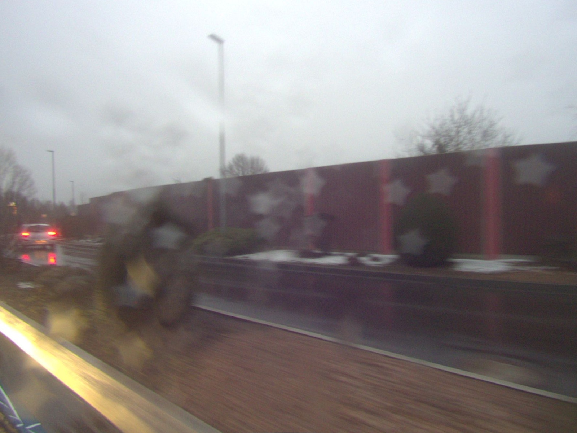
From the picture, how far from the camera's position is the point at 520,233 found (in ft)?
30.6

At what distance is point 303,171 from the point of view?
13407 millimetres

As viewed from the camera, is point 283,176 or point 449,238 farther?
point 283,176

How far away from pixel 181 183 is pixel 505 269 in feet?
50.4

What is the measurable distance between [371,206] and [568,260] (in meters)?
5.38

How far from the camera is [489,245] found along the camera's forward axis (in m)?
9.68

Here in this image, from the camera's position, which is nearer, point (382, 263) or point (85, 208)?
point (382, 263)

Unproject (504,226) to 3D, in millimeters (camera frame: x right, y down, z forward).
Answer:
(5687, 257, 9465)

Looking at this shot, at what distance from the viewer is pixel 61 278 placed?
6.75 m

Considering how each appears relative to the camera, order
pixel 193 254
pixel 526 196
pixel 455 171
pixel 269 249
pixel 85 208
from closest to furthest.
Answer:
1. pixel 193 254
2. pixel 526 196
3. pixel 455 171
4. pixel 269 249
5. pixel 85 208

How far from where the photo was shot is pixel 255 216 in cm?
1516

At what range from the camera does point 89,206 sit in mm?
29618

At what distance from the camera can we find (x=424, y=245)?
28.3 feet

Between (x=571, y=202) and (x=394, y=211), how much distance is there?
437 centimetres

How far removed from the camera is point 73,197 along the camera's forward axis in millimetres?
60755

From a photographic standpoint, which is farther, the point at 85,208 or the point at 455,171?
the point at 85,208

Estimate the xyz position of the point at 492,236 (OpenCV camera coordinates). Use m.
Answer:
(5.48, 0.53, 9.65)

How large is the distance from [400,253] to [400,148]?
3.48 metres

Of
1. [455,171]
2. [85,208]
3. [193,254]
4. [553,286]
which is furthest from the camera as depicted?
[85,208]

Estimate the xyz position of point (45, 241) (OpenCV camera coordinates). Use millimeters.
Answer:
(-13618, 1377, 20257)

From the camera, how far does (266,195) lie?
13.1 metres

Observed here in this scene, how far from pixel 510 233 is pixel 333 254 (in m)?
4.91

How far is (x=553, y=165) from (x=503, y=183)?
1147 mm
